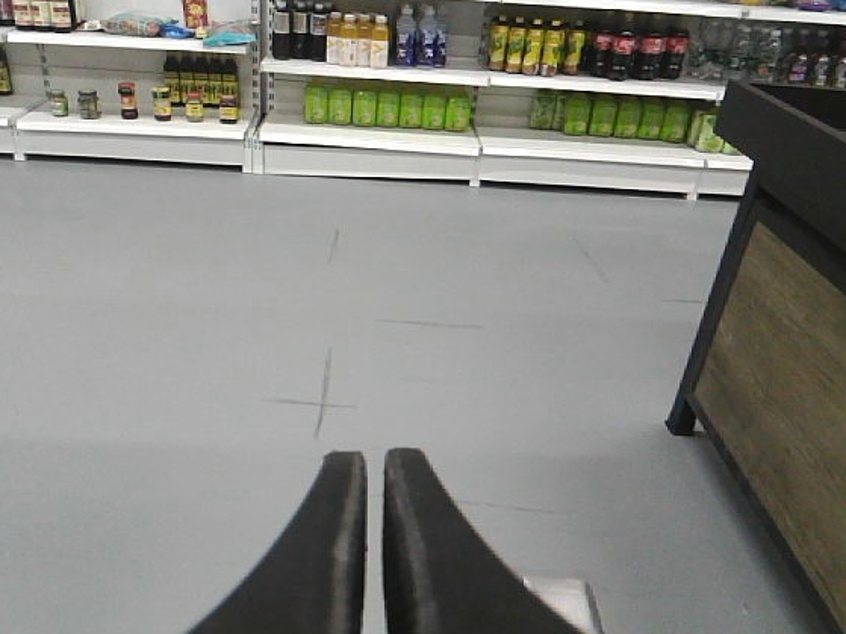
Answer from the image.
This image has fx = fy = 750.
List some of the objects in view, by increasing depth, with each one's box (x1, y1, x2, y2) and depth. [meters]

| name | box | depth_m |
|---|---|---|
| yellow bottle | [356, 14, 374, 67] | 2.895 |
| yellow bottle | [339, 14, 359, 67] | 2.903 |
| orange juice bottle | [369, 15, 390, 68] | 2.905 |
| clear water bottle | [395, 3, 416, 67] | 2.945 |
| dark soda bottle | [607, 30, 636, 80] | 2.949 |
| white store shelf | [489, 73, 725, 101] | 2.977 |
| white store shelf | [262, 57, 489, 86] | 3.028 |
| small glass jar | [185, 91, 204, 123] | 3.073 |
| small glass jar | [219, 94, 239, 124] | 3.083 |
| white store shelf | [259, 112, 480, 157] | 3.100 |

